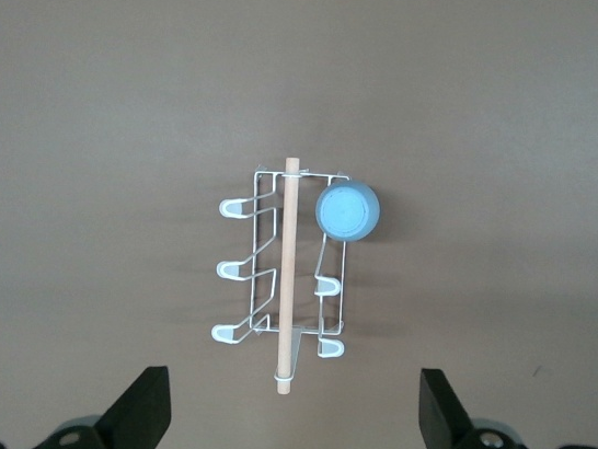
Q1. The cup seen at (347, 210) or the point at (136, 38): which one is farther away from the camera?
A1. the point at (136, 38)

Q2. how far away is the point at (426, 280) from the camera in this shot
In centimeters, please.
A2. 60.1 centimeters

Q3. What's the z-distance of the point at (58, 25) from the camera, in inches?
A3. 23.8 inches

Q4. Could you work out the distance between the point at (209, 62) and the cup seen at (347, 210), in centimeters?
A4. 31.1 centimeters

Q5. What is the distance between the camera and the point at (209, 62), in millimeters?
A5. 594 millimeters

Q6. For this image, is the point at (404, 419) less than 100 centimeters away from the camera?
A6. yes

